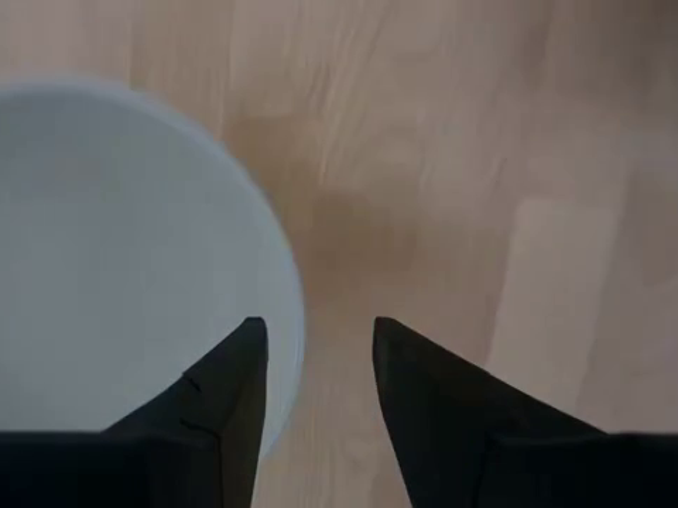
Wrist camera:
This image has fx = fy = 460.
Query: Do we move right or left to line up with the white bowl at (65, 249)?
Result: left
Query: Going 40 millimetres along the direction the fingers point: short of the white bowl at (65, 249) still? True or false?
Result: True
